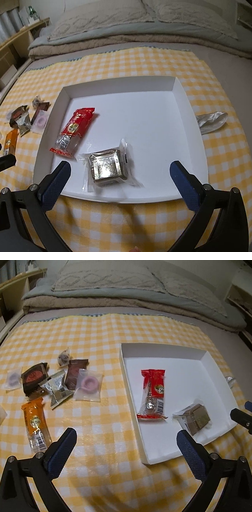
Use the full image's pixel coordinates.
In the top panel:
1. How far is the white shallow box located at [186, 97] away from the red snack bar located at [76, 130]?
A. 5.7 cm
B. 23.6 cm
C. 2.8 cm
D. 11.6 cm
B
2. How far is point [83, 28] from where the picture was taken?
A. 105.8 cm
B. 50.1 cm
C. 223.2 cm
B
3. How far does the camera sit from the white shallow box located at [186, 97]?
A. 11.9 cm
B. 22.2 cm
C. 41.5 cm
B
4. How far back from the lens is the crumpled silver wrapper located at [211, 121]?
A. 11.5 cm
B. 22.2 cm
B
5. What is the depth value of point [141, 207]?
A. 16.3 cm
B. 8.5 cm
A
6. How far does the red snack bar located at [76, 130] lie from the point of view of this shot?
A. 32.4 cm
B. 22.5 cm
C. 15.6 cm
B
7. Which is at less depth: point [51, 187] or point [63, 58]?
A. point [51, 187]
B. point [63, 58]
A
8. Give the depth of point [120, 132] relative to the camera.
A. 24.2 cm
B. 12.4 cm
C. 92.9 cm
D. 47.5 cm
A
